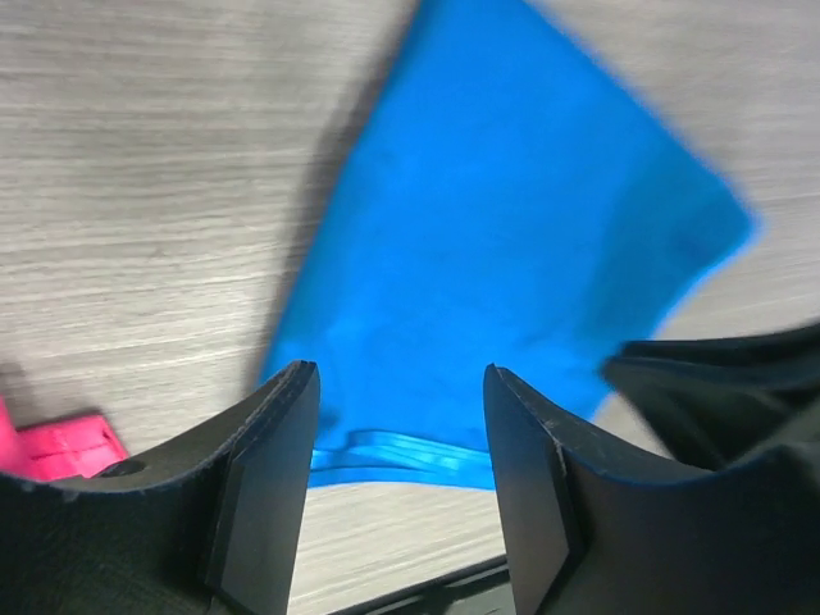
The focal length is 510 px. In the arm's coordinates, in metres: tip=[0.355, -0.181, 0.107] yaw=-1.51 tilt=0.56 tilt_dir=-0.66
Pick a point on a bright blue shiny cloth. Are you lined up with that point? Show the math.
Bright blue shiny cloth: at (519, 223)
Where the gripper would land: (322, 263)
Gap right in the image: about 0.102 m
Gap up in the image: about 0.008 m
Image right, in the arm's axes = (cos(yaw), sin(yaw)) = (cos(-1.51), sin(-1.51)) = (0.061, -0.998)
Image up, in the arm's axes = (-sin(yaw), cos(yaw)) = (0.998, 0.061)
Move = gap right * image right + gap up * image up = 0.102 * (0.061, -0.998) + 0.008 * (0.998, 0.061) = (0.014, -0.101) m
New position = tip + move = (0.355, -0.181) + (0.014, -0.101) = (0.369, -0.282) m
Distance to move = sqrt(0.014^2 + (-0.101)^2) = 0.102 m
Lined up (within 0.02 m)? 0.102 >= 0.02, so no
